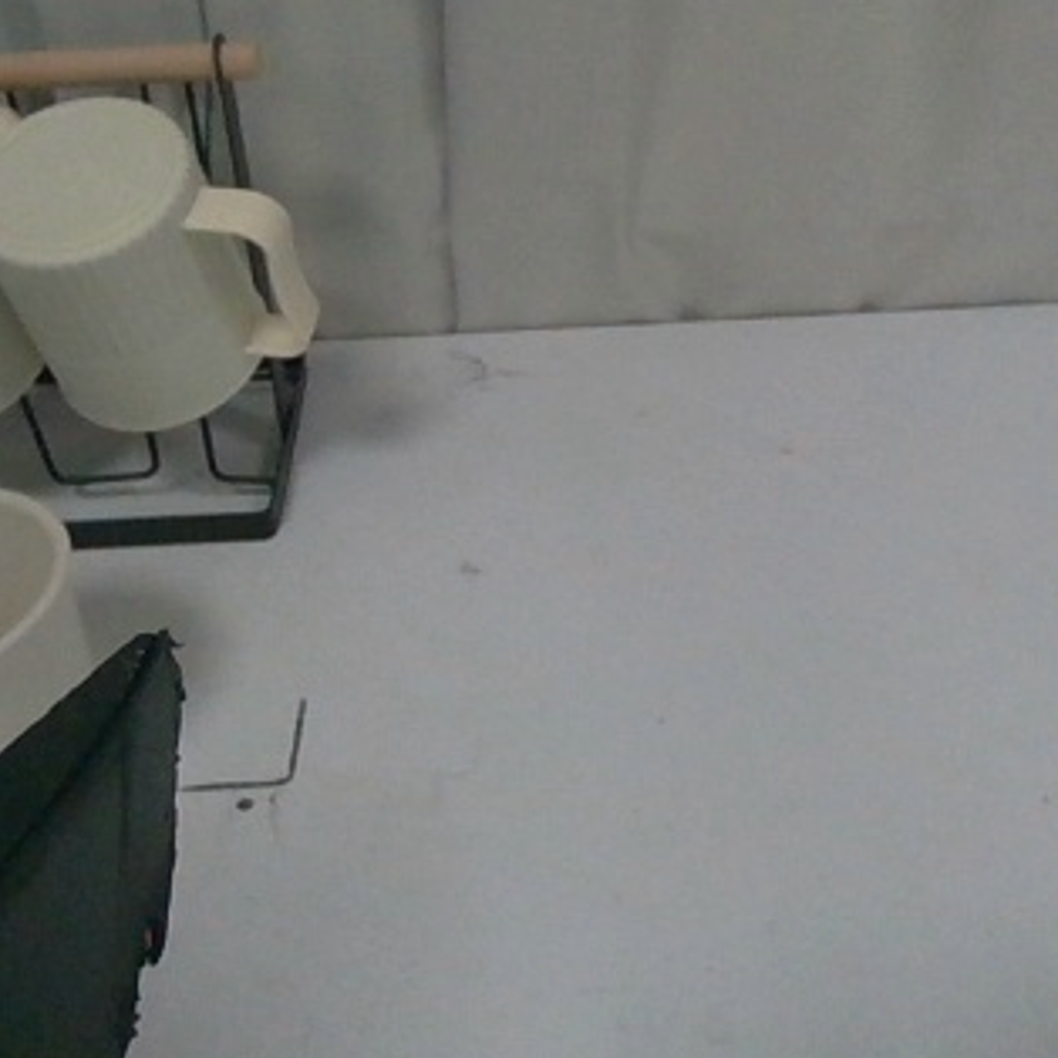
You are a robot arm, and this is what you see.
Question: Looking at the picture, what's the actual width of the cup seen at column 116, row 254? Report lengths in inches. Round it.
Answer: 3 inches.

